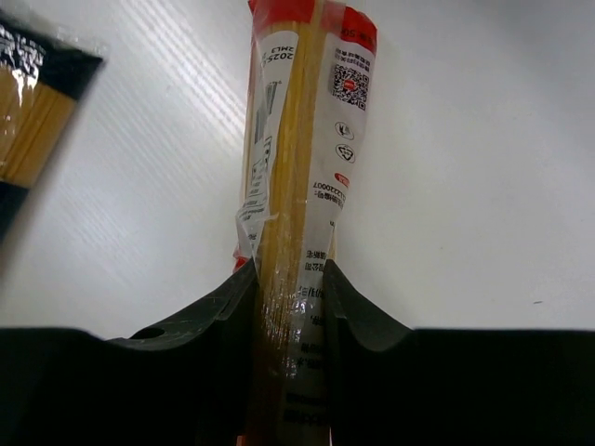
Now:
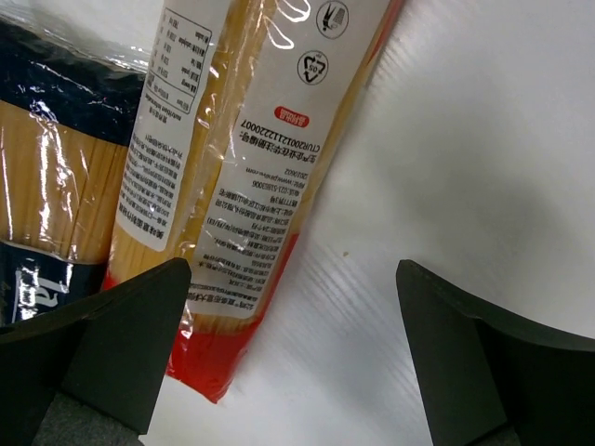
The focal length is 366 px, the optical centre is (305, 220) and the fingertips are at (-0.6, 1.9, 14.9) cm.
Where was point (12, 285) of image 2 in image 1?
out of view
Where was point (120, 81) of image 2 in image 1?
[69, 51]
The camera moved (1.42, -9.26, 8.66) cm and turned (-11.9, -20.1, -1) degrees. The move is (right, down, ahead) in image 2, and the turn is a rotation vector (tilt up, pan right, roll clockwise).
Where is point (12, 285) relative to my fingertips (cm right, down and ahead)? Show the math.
Same point in image 1: out of view, so can't triangulate
Depth: about 18.2 cm
Right of the camera: about -14.8 cm
Down from the camera: about 3.3 cm
From the fingertips = (right, down, depth) - fingertips = (-14.8, 3.3, 18.2) - (-0.6, 1.9, 14.9) = (-14.2, 1.4, 3.3) cm
Between the fingers? no
